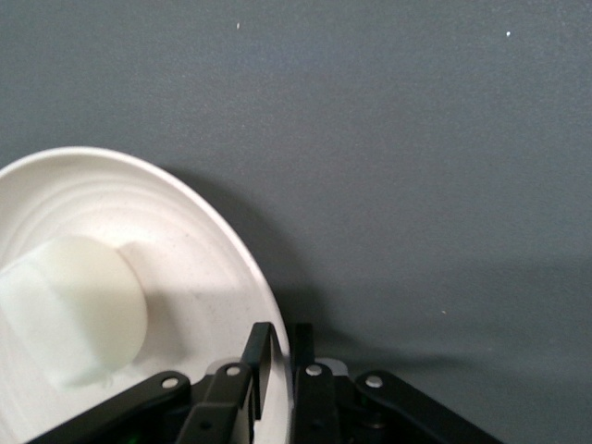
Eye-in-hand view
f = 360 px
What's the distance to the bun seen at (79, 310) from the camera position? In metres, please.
0.139m.
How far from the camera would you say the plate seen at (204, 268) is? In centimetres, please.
The plate seen at (204, 268) sits about 16.4cm away.
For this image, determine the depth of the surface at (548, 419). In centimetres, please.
About 14.1cm.
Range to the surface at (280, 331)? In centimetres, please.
14.3cm, roughly.
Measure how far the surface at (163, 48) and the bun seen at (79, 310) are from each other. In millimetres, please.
Straight line: 120mm.
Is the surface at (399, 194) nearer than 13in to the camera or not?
Yep.
